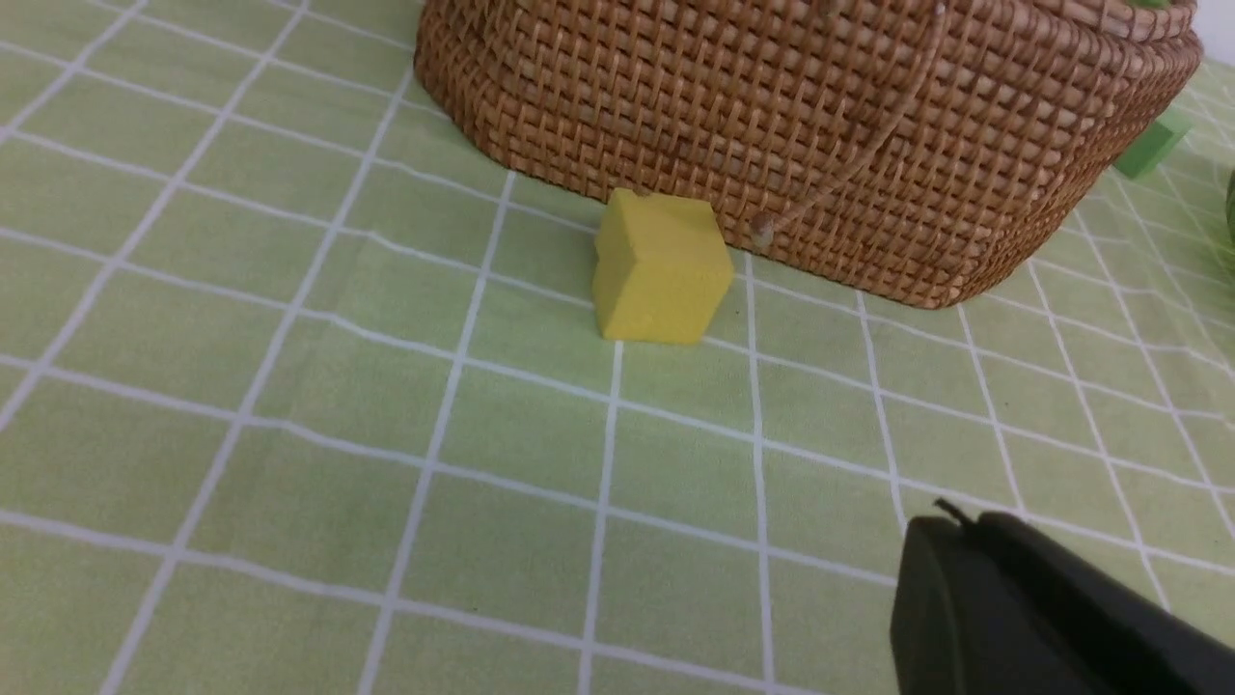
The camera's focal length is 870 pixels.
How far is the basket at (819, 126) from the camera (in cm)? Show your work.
Actual span ~ 21.7 cm
Opposite edges: (485, 154), (1119, 154)
Span in pixels = 1119 - 485 = 634 px
Depth = focal length * actual span / span in pixels = 870 * 21.7 / 634 = 29.8 cm
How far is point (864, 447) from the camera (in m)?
0.28
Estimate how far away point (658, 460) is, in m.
0.25
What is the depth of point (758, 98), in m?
0.27
